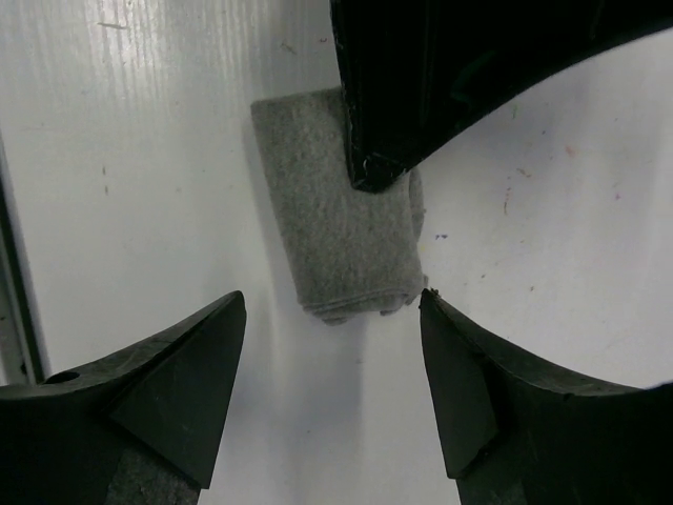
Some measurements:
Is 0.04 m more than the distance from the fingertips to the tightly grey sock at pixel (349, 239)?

yes

